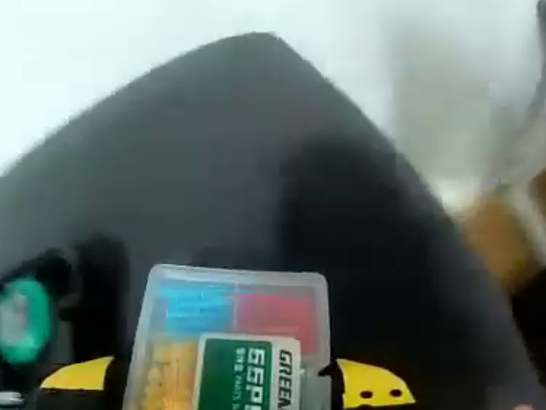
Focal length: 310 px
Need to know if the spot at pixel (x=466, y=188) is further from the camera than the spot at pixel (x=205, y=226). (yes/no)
yes
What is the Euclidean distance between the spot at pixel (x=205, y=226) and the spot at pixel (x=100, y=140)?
15.6 cm
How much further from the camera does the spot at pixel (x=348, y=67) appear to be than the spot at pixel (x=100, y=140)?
17.9 cm
